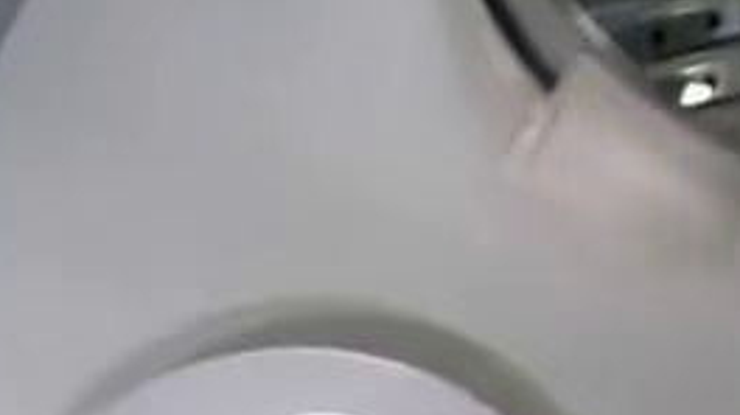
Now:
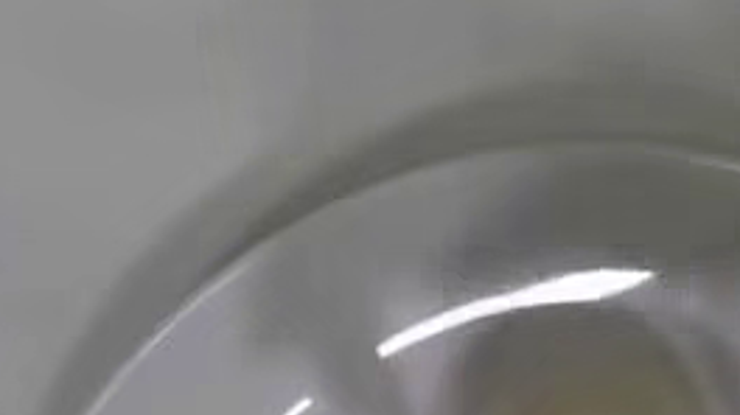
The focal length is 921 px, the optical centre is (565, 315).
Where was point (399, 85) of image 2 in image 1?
[344, 296]
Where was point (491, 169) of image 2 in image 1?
[367, 360]
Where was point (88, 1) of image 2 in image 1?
[213, 196]
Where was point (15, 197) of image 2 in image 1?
[133, 272]
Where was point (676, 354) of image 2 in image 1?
out of view
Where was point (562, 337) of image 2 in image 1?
out of view
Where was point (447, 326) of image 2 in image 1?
out of view
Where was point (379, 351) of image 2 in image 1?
out of view
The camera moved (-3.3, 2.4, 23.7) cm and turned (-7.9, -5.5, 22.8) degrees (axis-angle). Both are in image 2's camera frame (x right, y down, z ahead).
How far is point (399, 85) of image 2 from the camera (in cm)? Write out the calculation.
Match in image 1: (344, 296)
Lens distortion: small
Corrected for the turn = (344, 296) rotated by (7.9, 5.5, -22.8) degrees = (417, 242)
Shift in y = 242 - 85 = 157 px
Pixels from centre = 242 - 315 = -73 px
Depth = (focal length * move down - pixels from centre * move ahead) / shift = (921 * 2.4 - (-73) * 23.7) / 157 = (2210.4 - (-1730.1)) / 157 = 3940.5 / 157 = 25.1 cm
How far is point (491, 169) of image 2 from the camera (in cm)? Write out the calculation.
Match in image 1: (367, 360)
Lens distortion: small
Corrected for the turn = (367, 360) rotated by (7.9, 5.5, -22.8) degrees = (464, 291)
Shift in y = 291 - 169 = 122 px
Pixels from centre = 291 - 315 = -24 px
Depth = (focal length * move down - pixels from centre * move ahead) / shift = (921 * 2.4 - (-24) * 23.7) / 122 = (2210.4 - (-568.8)) / 122 = 2779.2 / 122 = 22.8 cm
